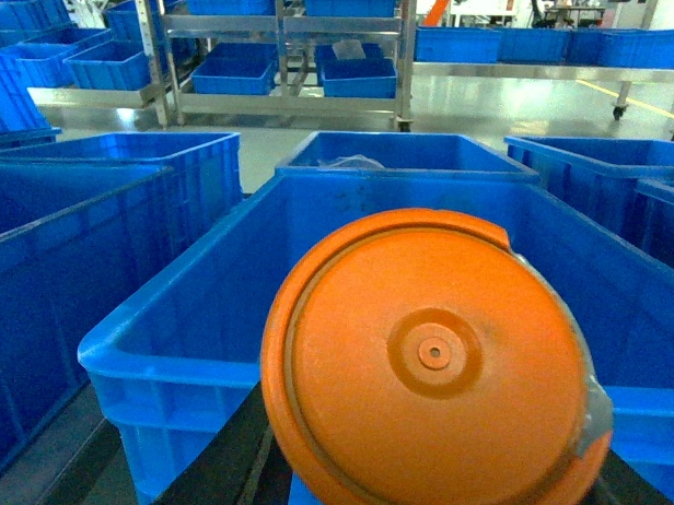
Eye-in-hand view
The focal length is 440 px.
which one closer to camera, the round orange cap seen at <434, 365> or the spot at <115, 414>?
The round orange cap seen at <434, 365>, I think.
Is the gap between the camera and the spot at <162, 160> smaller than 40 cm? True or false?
false
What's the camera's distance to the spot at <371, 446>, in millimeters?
It's 61 mm away.
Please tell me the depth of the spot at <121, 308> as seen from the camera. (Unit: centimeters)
About 22.2 cm.
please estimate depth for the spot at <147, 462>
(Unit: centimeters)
19.7 cm, roughly.
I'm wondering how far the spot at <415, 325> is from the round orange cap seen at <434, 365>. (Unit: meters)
~0.006 m
